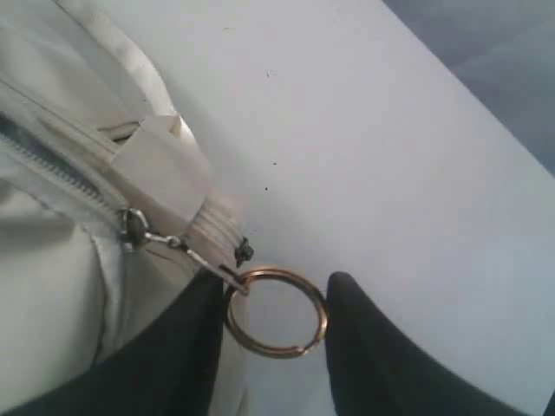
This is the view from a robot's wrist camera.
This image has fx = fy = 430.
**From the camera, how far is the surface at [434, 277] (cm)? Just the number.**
40.4

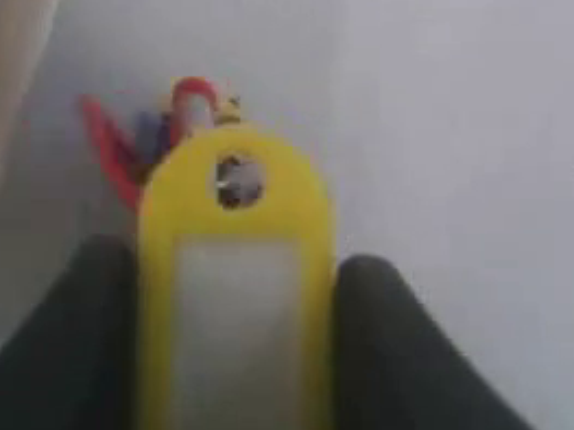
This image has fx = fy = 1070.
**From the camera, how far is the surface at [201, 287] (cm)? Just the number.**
11.0

